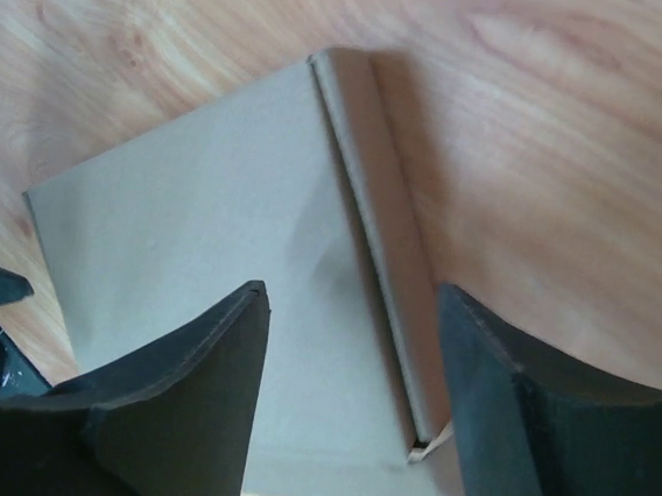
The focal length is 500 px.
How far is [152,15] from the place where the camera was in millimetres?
223

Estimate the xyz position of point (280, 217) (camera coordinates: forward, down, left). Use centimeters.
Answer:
(17.3, -1.1, 1.7)

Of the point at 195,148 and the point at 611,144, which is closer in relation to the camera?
the point at 611,144

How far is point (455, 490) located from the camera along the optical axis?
0.168 metres

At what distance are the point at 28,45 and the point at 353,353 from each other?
0.839 feet

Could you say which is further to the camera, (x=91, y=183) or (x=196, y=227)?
(x=91, y=183)

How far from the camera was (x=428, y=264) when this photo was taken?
18.2cm

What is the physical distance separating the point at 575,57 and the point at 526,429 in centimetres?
11.2

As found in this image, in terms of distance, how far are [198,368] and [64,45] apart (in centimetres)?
24.7

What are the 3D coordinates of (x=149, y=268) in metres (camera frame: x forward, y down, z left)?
(0.216, 0.009, 0.077)

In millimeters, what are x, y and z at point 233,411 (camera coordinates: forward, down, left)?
(111, 36, 21)

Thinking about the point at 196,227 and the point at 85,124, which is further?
the point at 85,124

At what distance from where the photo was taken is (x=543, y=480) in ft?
0.216

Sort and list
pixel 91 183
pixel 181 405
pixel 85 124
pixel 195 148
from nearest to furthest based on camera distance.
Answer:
1. pixel 181 405
2. pixel 195 148
3. pixel 91 183
4. pixel 85 124

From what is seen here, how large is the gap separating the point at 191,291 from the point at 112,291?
5.3 cm

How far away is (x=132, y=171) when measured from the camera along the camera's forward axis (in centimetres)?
20.9

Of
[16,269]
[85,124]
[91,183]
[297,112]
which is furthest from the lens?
[16,269]

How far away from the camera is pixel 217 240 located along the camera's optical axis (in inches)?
7.52

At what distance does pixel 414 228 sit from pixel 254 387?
0.263ft

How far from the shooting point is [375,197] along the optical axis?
16.3 cm

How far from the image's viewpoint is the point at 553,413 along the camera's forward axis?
2.43 inches

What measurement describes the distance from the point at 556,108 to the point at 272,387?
13.8cm

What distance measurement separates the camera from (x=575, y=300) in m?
0.157
